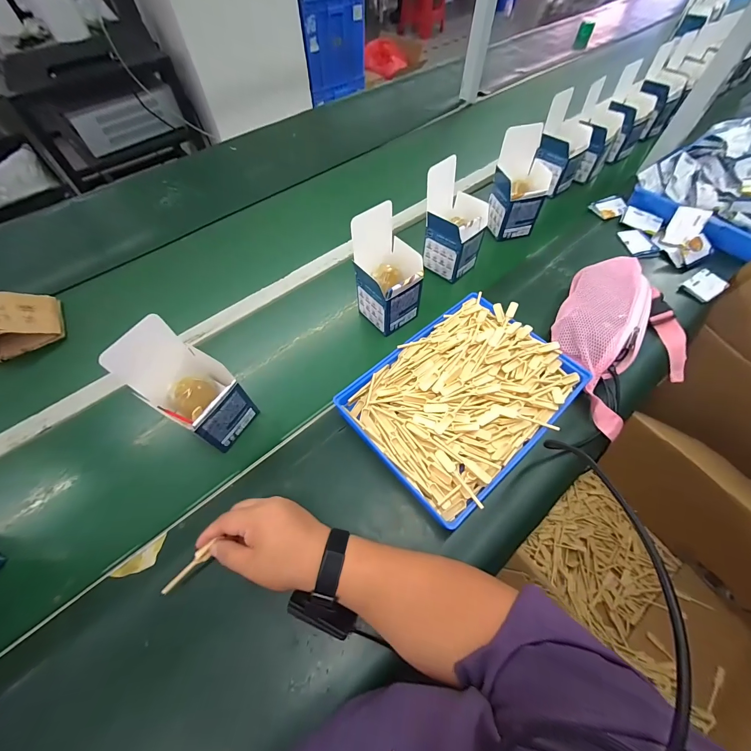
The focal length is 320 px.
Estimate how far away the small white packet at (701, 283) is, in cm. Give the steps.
Edges: (680, 287), (729, 285)
Physical span ≈ 9.3 cm
Span in pixels = √((729 - 680)² + (287 - 285)²) = 49 px
Distance = focal length × physical span / span in pixels = 320 × 9.3 / 49 = 60.7 cm
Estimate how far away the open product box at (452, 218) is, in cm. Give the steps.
Edges: (456, 156), (449, 282)
Physical span ≈ 23.5 cm
Span in pixels = √((456 - 449)² + (282 - 156)²) = 126 px
Distance = focal length × physical span / span in pixels = 320 × 23.5 / 126 = 59.7 cm
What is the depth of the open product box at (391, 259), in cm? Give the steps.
Edges: (379, 203), (392, 333)
Physical span ≈ 21.4 cm
Span in pixels = √((392 - 379)² + (333 - 203)²) = 131 px
Distance = focal length × physical span / span in pixels = 320 × 21.4 / 131 = 52.3 cm
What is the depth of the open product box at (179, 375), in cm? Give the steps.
Edges: (121, 336), (244, 429)
Physical span ≈ 20.2 cm
Span in pixels = √((244 - 121)² + (429 - 336)²) = 154 px
Distance = focal length × physical span / span in pixels = 320 × 20.2 / 154 = 42.0 cm
